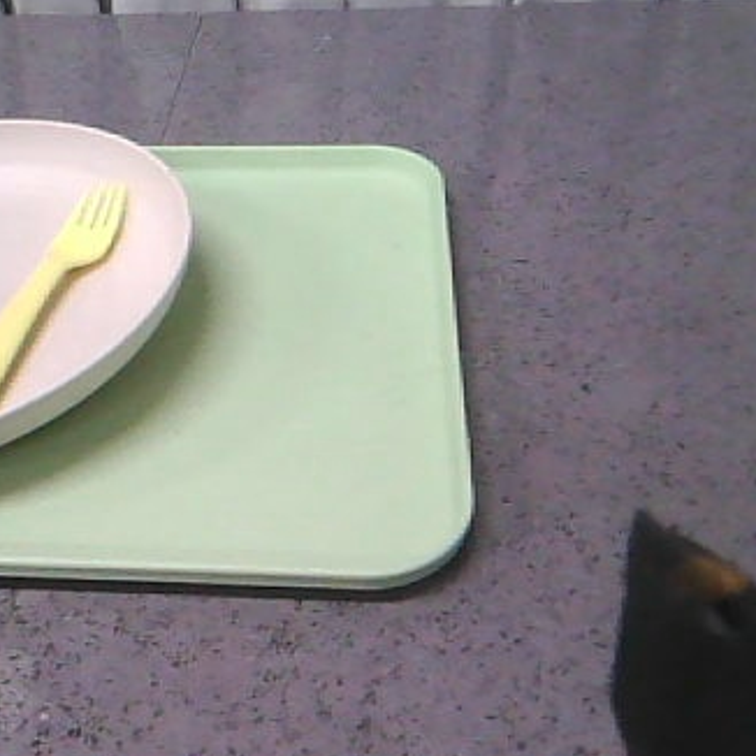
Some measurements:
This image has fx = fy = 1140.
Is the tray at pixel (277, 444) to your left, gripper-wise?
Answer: No.
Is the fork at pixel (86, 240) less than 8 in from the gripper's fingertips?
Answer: No.
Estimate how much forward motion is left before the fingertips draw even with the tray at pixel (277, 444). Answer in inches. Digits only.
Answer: 10.2
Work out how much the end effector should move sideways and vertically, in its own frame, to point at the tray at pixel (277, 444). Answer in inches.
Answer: 0.4 right, then 4.3 down
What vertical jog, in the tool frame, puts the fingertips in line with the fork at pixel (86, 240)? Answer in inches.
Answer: 2.8 down
